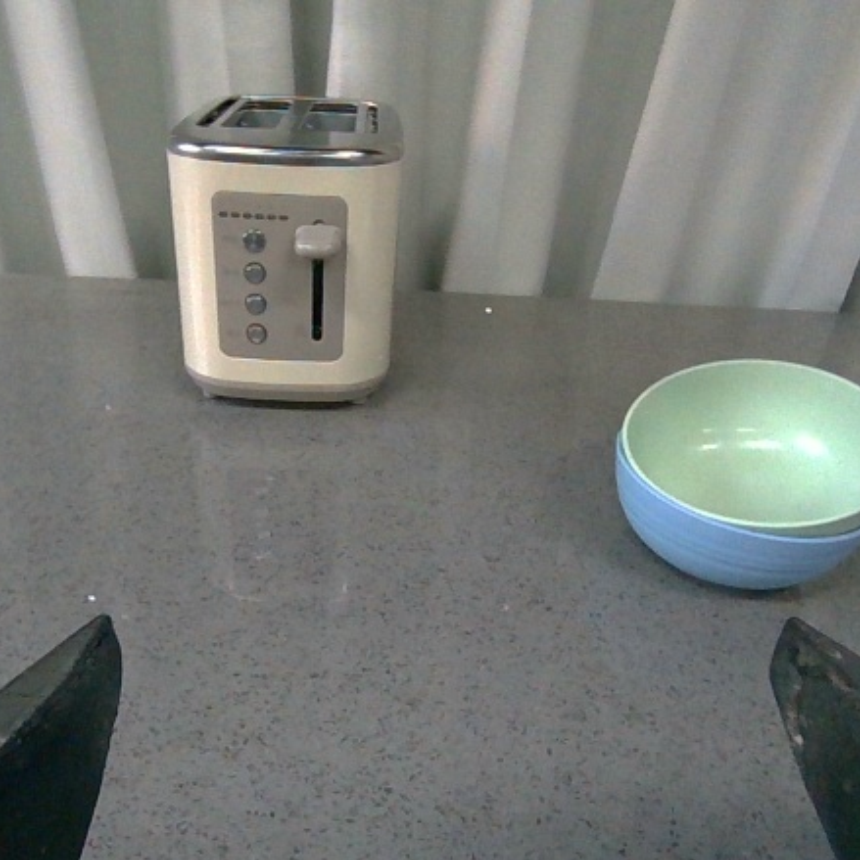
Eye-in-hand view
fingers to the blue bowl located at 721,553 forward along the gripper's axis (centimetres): 22.7
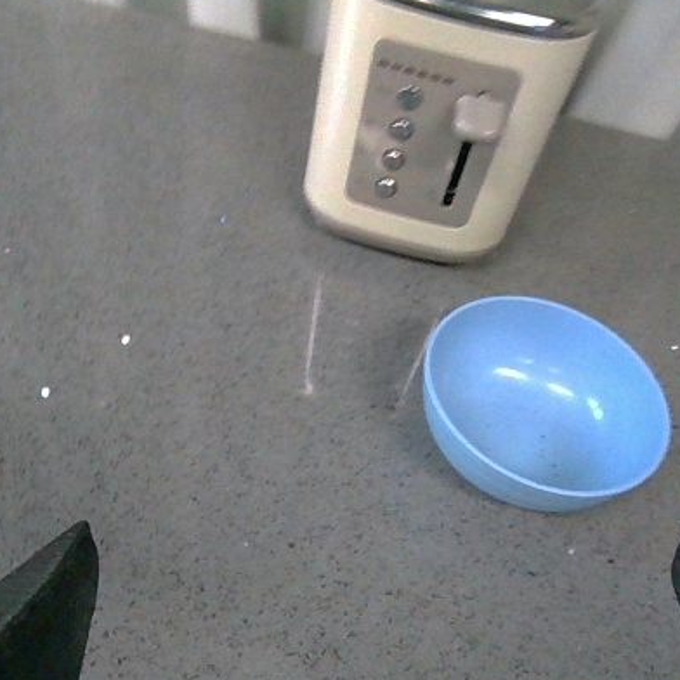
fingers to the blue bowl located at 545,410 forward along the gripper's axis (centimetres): 28.3
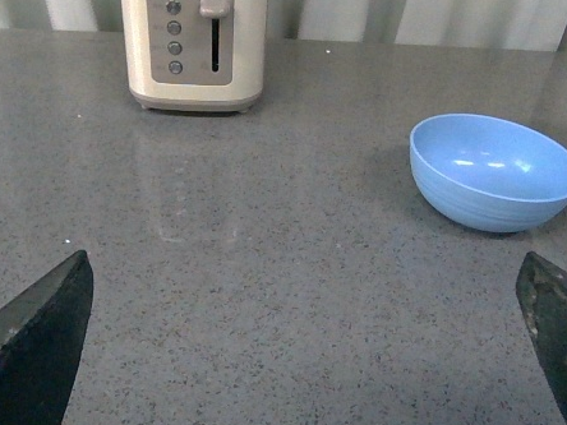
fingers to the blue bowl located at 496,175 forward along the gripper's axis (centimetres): 31.0
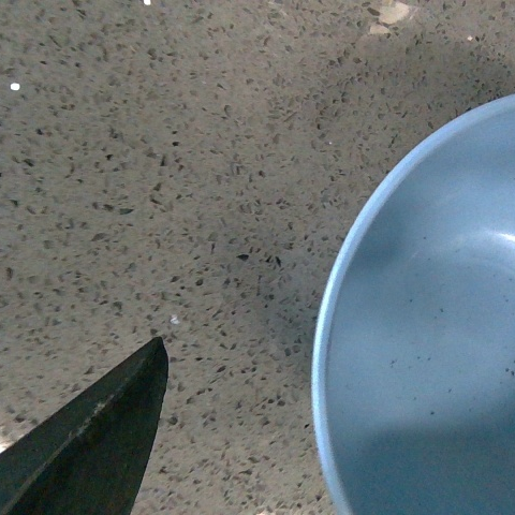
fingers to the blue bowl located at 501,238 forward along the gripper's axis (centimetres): 5.4
